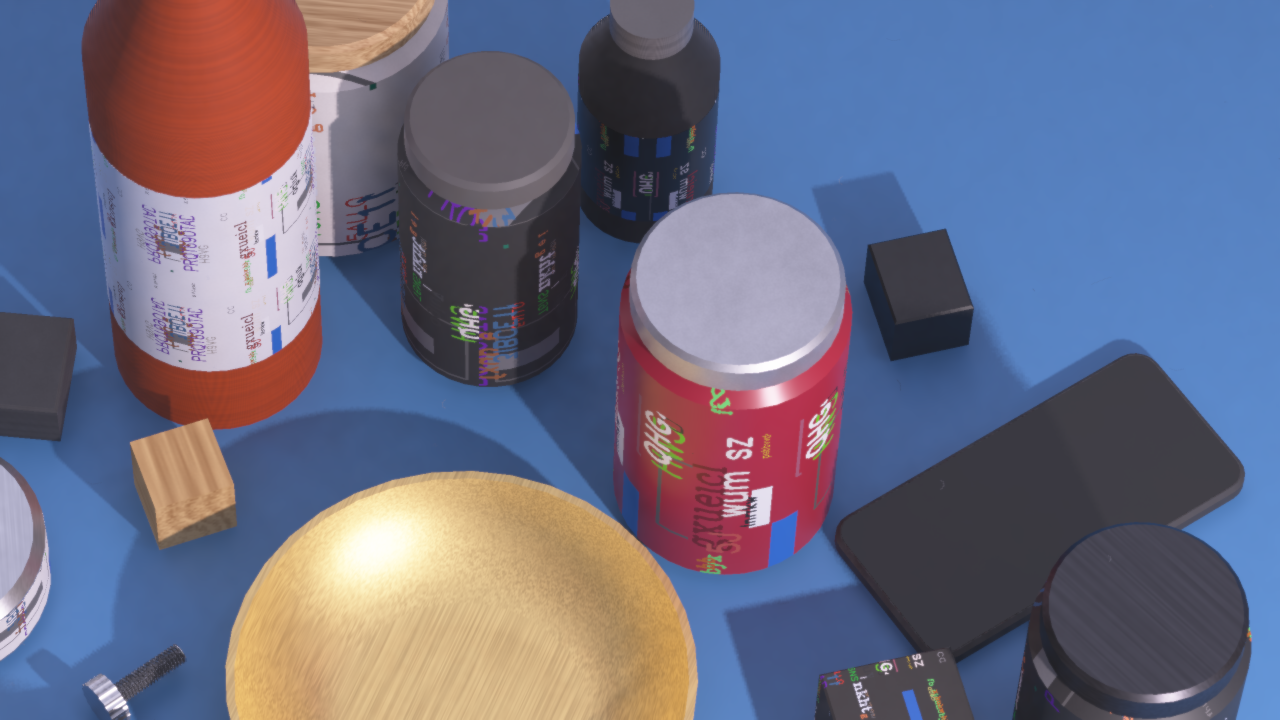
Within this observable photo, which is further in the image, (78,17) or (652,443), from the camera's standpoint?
(78,17)

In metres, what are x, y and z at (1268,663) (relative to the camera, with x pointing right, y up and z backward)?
(0.222, -0.107, -1.888)

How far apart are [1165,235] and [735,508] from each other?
228 millimetres

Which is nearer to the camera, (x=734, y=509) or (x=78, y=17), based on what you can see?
(x=734, y=509)

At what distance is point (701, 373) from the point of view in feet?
5.875

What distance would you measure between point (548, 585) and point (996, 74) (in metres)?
0.285

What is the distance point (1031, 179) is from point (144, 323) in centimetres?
34.5

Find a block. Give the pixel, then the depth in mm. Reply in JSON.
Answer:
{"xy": [918, 294], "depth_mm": 1935}

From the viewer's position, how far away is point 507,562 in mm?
1889

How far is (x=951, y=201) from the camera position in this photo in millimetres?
1989

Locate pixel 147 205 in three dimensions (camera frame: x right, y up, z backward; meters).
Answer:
(-0.167, 0.052, -1.812)

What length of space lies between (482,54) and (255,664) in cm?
22.6

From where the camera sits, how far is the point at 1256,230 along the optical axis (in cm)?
198.6

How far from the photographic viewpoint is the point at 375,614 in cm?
188.3

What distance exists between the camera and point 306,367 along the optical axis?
1929 millimetres

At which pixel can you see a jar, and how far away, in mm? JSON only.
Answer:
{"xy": [730, 383], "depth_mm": 1792}

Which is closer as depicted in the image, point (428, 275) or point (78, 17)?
point (428, 275)

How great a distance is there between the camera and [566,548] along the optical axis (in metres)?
1.883

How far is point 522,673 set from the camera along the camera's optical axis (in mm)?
1874
